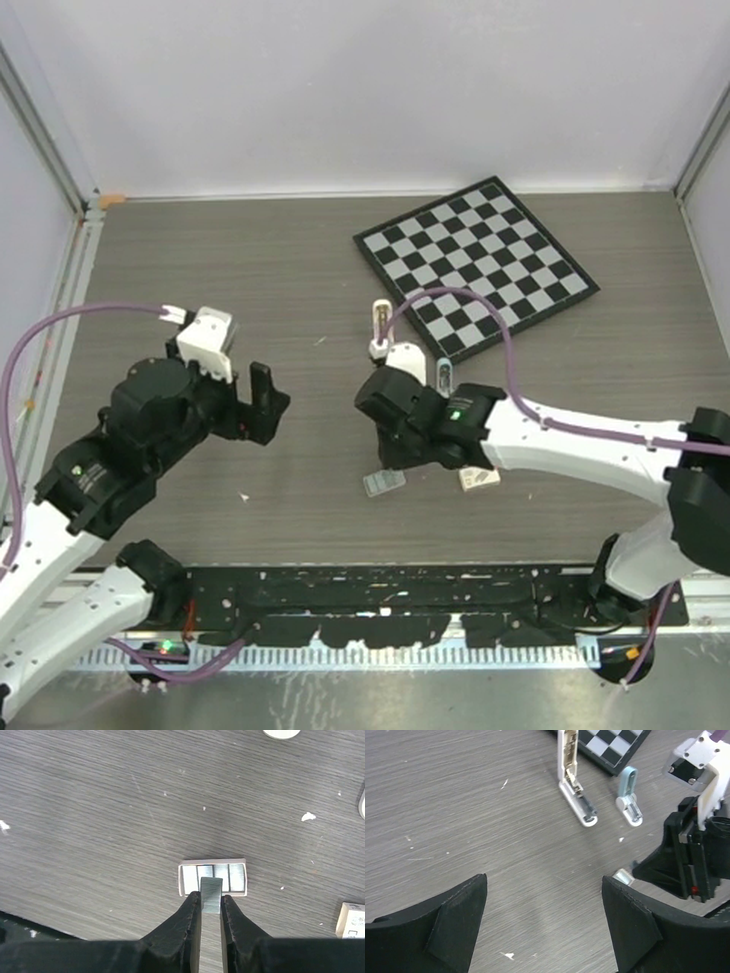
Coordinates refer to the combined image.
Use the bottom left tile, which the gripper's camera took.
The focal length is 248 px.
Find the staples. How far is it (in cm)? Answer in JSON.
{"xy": [211, 885], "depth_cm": 14.4}
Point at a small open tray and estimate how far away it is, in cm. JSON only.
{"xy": [212, 860], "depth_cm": 21.1}
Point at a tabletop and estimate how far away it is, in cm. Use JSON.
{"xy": [91, 815], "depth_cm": 21.9}
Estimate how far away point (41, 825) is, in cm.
22.9
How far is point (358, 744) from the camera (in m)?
0.172
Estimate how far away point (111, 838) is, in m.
0.223
